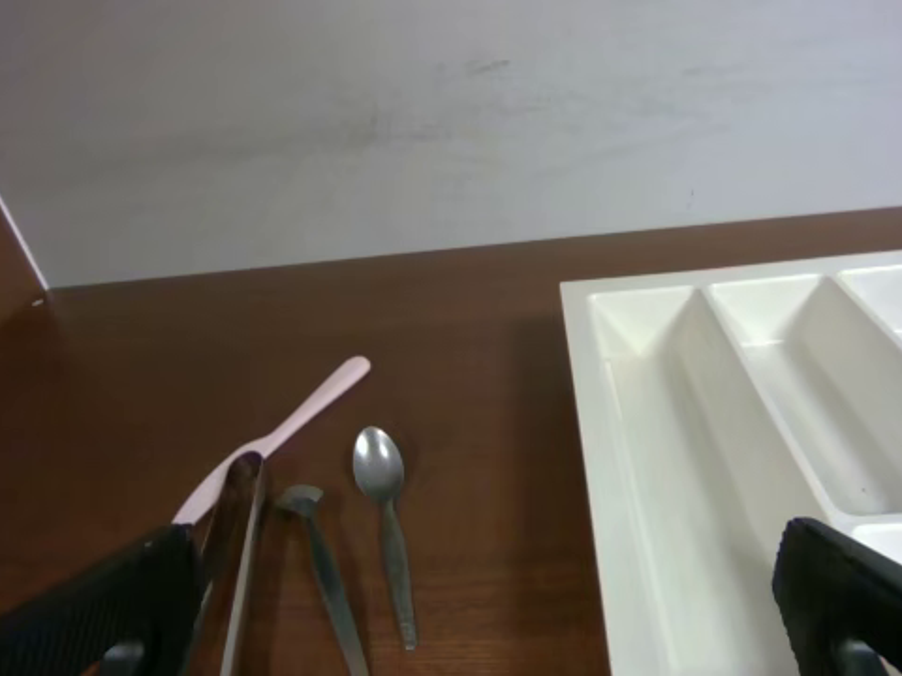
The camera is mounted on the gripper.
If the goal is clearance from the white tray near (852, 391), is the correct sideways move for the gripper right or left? left
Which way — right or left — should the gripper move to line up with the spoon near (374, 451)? left
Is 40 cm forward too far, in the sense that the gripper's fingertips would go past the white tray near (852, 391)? Yes
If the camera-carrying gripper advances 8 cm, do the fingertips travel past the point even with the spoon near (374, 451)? No
